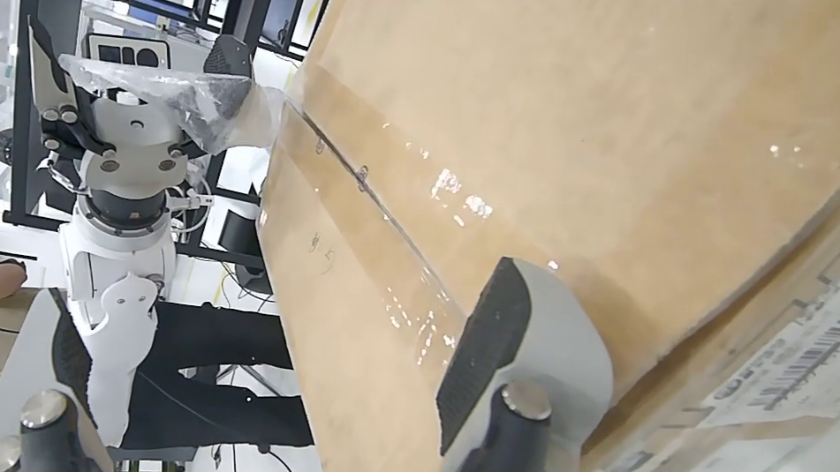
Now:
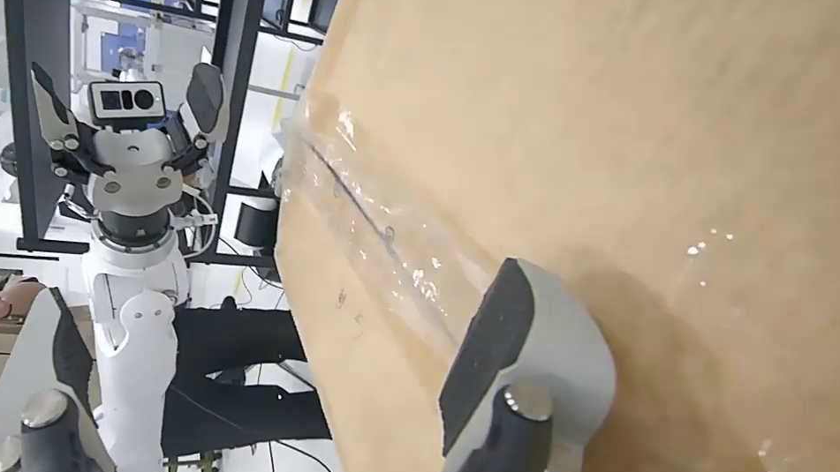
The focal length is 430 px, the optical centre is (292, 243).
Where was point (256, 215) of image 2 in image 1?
[241, 224]
